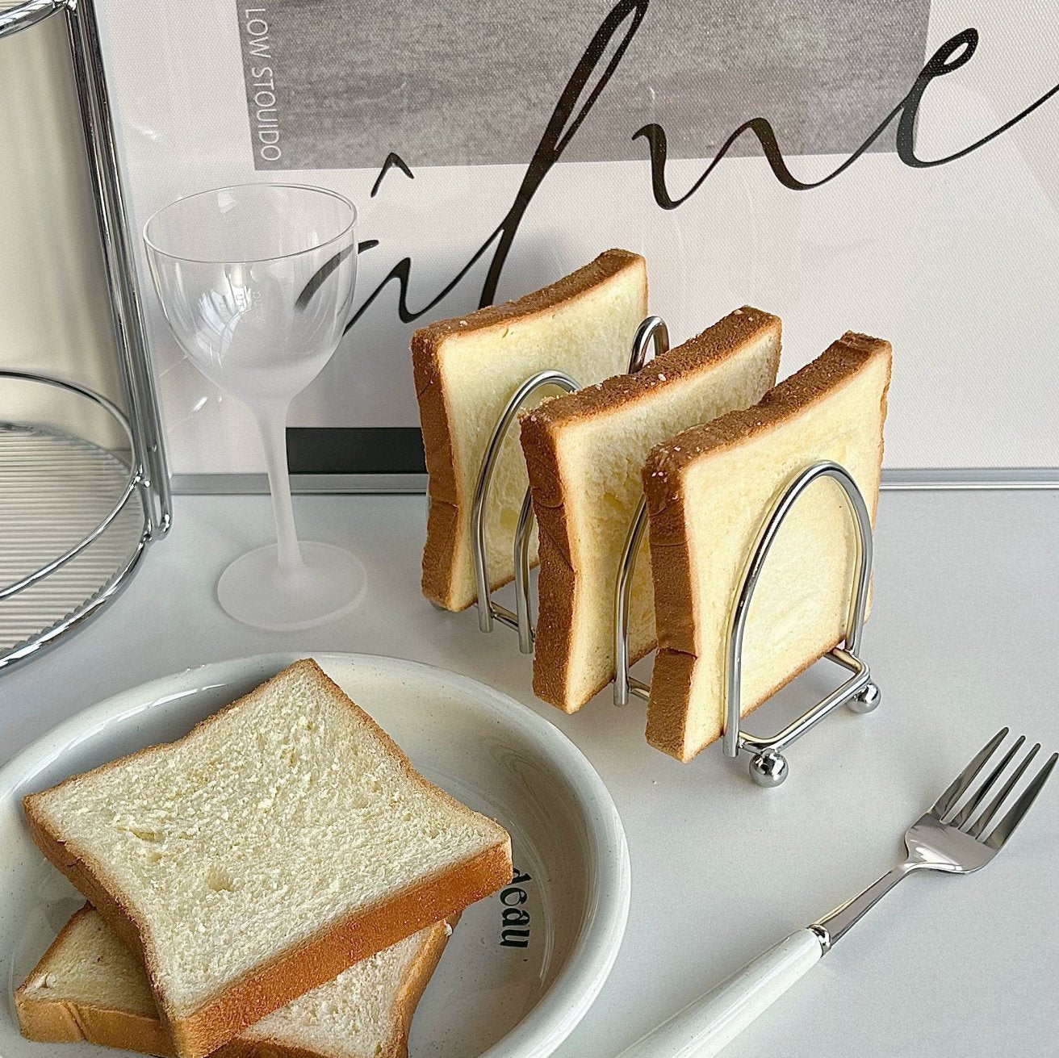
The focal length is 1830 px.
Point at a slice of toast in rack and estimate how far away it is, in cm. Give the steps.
Position in the image: (726, 529)
Endpoints: (665, 752), (849, 332)
Span in pixels = sqrt((849 - 665)^2 + (752 - 332)^2) = 459 px
Actual span ≈ 13.1 cm
Distance from the camera = focal length * actual span / span in pixels = 1830 * 13.1 / 459 = 52.2 cm
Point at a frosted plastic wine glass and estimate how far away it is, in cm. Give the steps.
Position in the image: (265, 358)
Endpoints: (243, 186), (297, 628)
Span in pixels = sqrt((297 - 243)^2 + (628 - 186)^2) = 445 px
Actual span ≈ 14.3 cm
Distance from the camera = focal length * actual span / span in pixels = 1830 * 14.3 / 445 = 58.8 cm
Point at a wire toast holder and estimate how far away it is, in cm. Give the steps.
Position in the image: (742, 602)
Endpoints: (484, 455), (878, 704)
Span in pixels = sqrt((878 - 484)^2 + (704 - 455)^2) = 466 px
Actual span ≈ 13.9 cm
Distance from the camera = focal length * actual span / span in pixels = 1830 * 13.9 / 466 = 54.6 cm
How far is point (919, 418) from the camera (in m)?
0.662
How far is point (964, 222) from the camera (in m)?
0.626
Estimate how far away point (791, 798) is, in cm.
53.1
